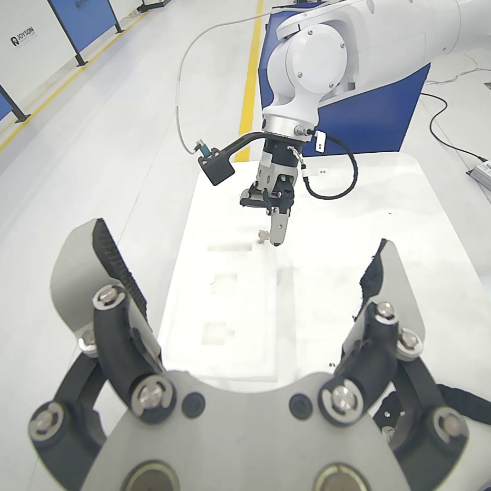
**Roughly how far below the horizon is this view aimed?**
55 degrees

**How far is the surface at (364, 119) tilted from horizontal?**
89 degrees

